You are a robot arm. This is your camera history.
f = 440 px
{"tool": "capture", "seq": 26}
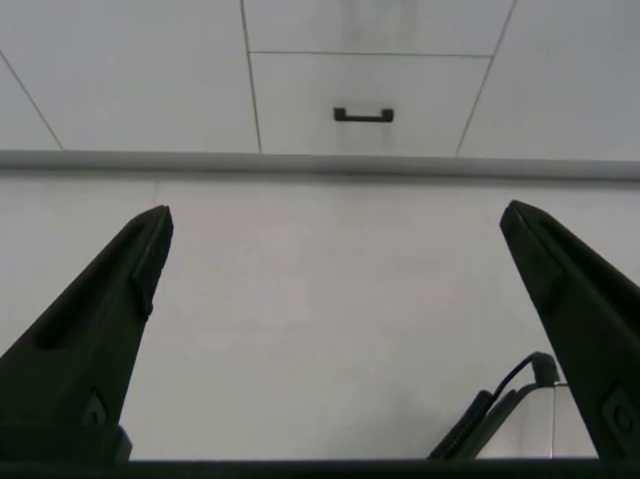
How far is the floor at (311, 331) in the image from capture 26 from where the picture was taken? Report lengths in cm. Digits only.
69.3
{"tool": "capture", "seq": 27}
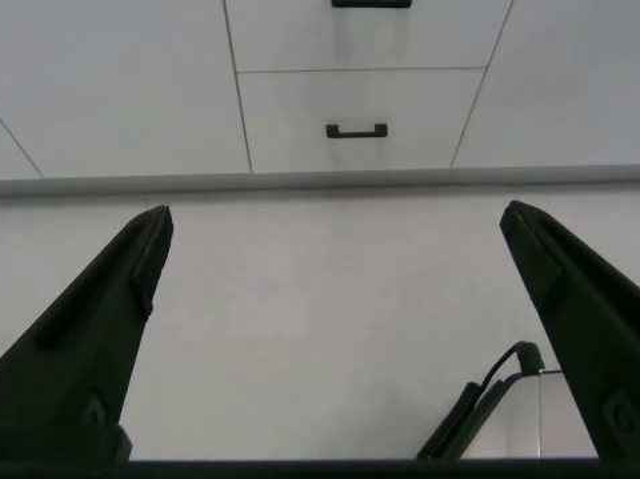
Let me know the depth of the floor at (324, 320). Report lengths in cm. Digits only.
70.2
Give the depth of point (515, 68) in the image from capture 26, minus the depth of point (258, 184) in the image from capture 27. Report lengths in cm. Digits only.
-18.4
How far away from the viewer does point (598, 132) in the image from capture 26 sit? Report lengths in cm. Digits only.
73.6
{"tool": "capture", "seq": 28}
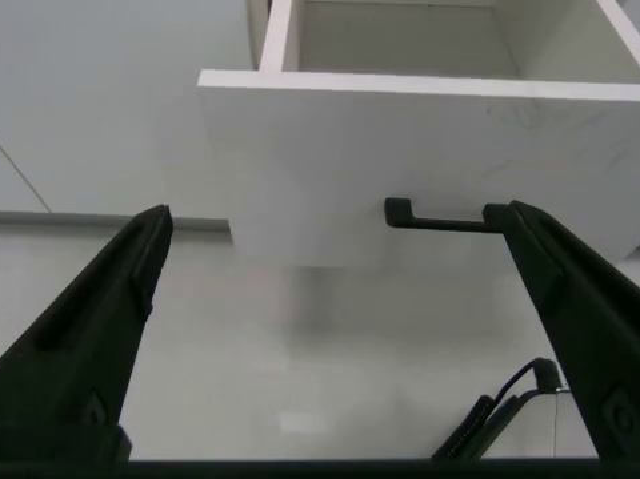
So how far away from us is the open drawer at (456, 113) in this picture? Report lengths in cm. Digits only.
27.6
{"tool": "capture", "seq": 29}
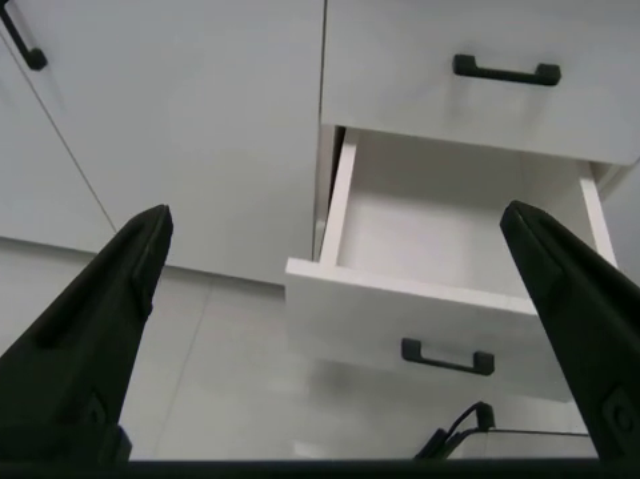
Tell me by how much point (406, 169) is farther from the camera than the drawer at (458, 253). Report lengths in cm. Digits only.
9.2
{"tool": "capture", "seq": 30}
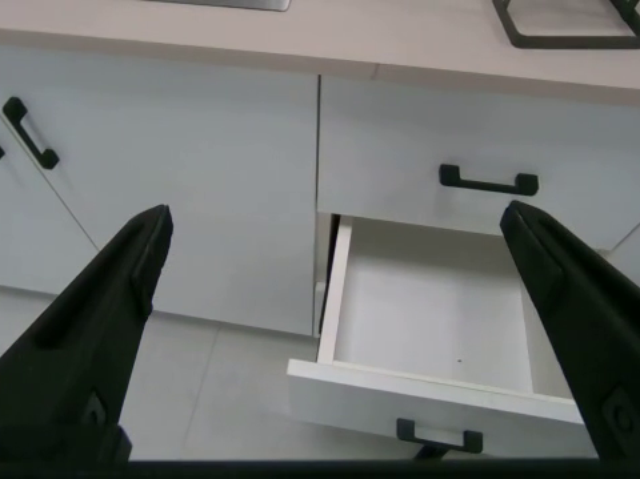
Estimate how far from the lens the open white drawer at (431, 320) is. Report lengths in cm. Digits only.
64.1
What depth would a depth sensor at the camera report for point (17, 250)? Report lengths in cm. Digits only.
75.2
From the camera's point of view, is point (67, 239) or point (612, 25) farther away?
point (67, 239)
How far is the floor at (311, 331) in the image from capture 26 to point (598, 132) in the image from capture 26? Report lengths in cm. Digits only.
58.8
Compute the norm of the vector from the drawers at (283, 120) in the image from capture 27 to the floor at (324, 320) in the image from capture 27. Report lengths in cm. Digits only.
32.4
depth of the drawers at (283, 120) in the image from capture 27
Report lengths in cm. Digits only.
66.7
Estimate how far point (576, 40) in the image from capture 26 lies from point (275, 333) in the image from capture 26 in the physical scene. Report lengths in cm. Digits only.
61.5
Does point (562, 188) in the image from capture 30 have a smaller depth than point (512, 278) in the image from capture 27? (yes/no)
yes
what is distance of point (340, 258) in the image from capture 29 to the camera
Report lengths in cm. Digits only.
57.2
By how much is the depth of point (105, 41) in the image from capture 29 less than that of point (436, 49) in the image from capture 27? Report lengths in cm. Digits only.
11.1
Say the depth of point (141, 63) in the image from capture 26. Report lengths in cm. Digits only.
64.6
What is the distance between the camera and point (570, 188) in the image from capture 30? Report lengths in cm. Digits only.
45.2
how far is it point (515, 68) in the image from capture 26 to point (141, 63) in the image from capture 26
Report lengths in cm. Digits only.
56.1
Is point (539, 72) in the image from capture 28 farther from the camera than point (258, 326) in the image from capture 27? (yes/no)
no
